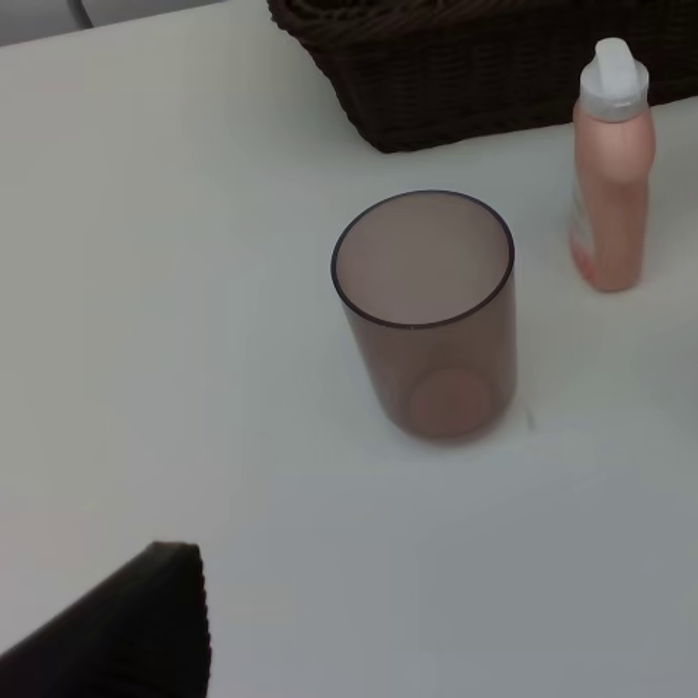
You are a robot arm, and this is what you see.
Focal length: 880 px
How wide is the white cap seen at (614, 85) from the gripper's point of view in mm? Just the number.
27
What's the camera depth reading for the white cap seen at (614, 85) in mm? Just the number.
364
